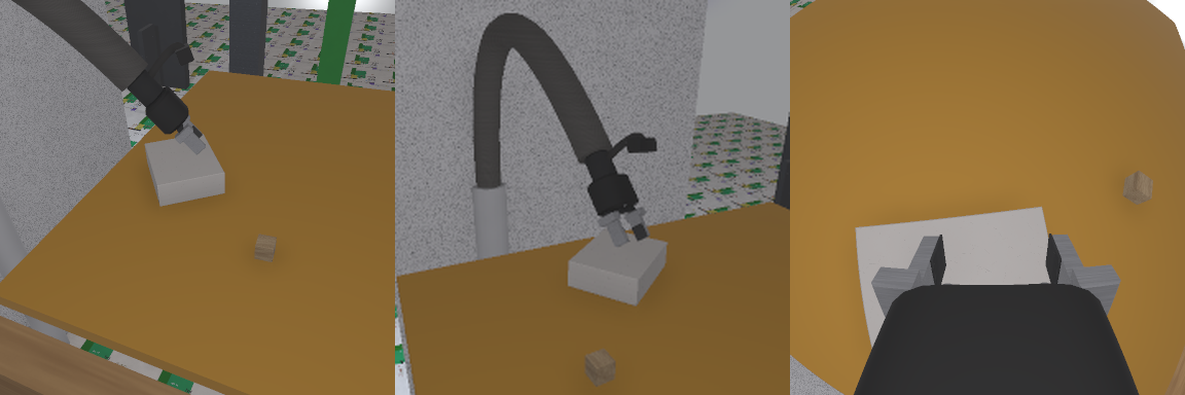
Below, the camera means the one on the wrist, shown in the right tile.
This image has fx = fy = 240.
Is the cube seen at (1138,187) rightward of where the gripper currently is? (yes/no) Yes
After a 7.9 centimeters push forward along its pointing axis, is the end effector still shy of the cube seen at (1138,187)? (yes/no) Yes
